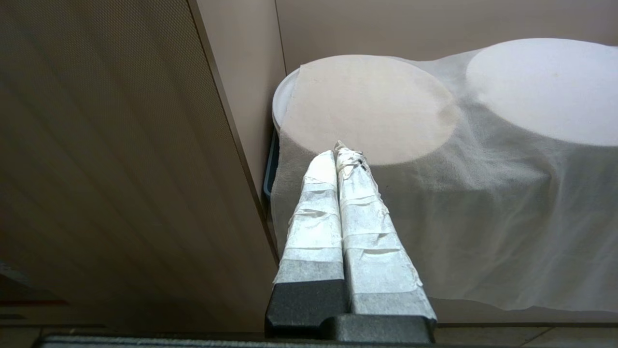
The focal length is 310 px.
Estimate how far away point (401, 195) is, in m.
0.350
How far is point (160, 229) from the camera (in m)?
0.388
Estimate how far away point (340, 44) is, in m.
0.576
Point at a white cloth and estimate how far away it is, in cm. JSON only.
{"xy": [500, 203], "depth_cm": 35.4}
